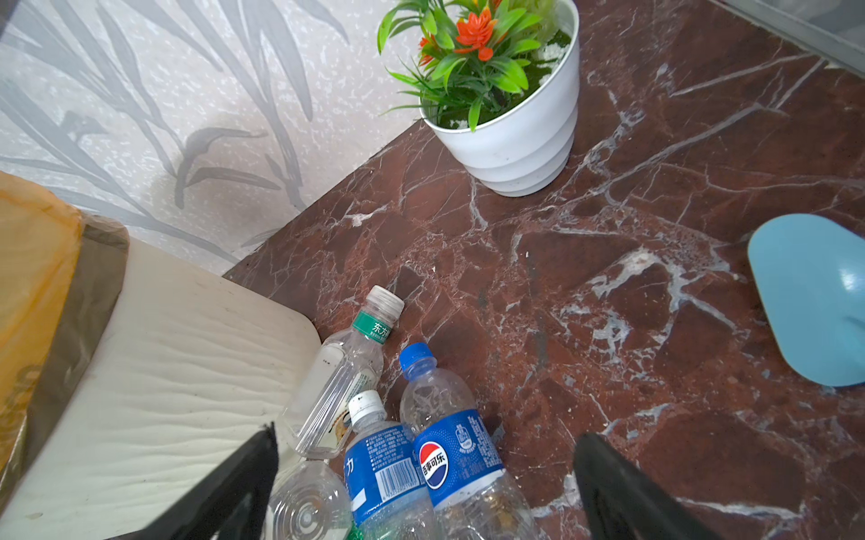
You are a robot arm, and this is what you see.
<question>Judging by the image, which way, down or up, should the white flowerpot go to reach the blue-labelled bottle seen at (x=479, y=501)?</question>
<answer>Down</answer>
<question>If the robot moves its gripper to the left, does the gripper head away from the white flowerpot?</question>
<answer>Yes</answer>
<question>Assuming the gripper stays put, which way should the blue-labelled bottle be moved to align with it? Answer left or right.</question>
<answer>Left</answer>
